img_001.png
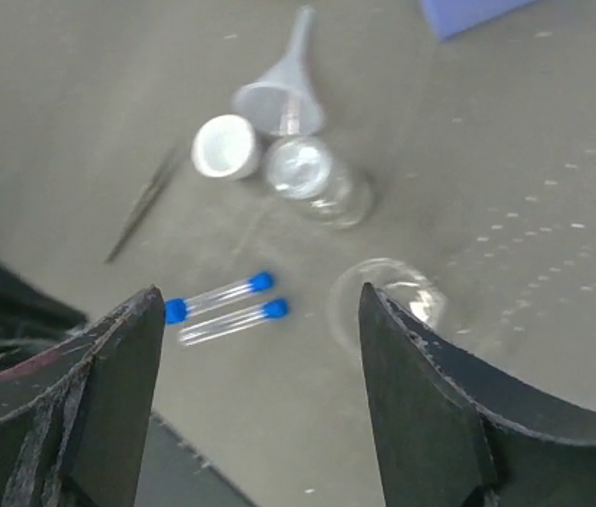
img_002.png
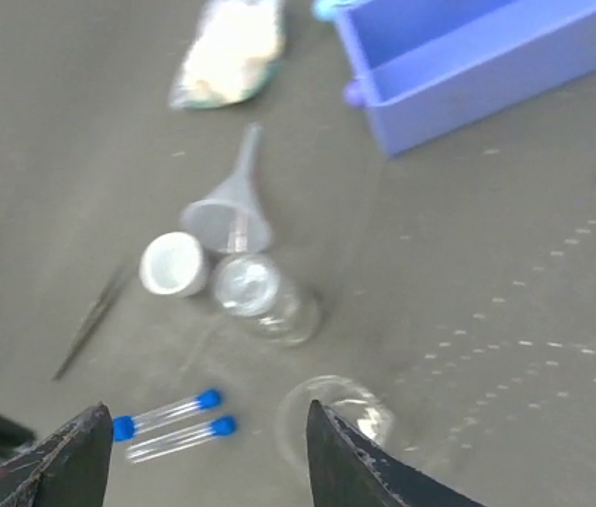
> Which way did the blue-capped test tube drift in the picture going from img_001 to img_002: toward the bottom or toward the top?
toward the bottom
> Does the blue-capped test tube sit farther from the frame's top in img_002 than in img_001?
yes
